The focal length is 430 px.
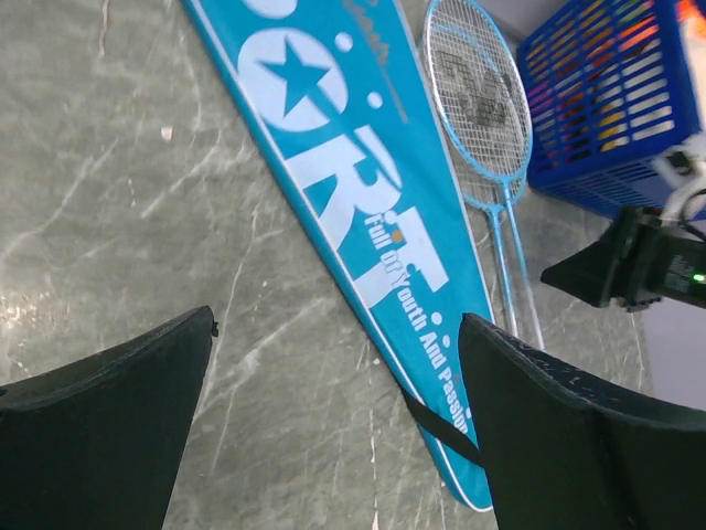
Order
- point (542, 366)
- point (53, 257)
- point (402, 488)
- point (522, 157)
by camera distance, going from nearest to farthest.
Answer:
point (542, 366) → point (53, 257) → point (402, 488) → point (522, 157)

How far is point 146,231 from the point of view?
302 millimetres

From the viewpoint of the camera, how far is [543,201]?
615 millimetres

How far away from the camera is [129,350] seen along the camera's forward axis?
0.102 m

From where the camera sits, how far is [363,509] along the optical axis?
1.191 feet

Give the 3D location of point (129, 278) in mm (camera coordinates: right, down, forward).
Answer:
(-150, 7, 291)

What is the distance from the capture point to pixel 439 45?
1.758 ft

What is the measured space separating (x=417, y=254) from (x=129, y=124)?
10.36 inches

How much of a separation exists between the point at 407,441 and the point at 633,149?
399 millimetres

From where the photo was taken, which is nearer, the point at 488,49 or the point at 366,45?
the point at 366,45

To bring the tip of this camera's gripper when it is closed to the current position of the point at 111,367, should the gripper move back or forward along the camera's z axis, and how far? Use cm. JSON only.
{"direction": "back", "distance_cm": 5.8}

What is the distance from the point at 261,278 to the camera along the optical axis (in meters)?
0.347

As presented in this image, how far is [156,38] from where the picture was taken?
329 mm

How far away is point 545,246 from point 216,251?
0.460 metres

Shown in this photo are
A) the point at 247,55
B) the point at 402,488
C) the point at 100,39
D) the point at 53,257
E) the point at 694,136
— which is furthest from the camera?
the point at 694,136

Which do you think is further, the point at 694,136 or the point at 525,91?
the point at 525,91

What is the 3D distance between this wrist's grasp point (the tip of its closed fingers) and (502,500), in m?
0.073

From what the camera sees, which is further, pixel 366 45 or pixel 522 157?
pixel 522 157

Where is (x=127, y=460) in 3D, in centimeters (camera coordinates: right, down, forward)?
(-4.9, 4.2, 9.3)

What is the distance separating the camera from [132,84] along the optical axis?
1.029ft

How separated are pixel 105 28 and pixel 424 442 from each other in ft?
1.424

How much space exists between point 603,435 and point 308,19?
42.2 cm

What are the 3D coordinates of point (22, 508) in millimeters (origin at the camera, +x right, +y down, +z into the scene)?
(-52, 38, 67)

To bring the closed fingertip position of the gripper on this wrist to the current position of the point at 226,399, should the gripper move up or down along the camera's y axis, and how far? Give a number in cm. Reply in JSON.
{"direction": "down", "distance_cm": 7.8}

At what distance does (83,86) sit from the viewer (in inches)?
11.58

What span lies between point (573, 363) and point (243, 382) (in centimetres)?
47.0

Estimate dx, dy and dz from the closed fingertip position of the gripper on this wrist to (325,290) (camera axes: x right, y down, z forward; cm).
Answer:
(-1.6, 0.3, 23.0)
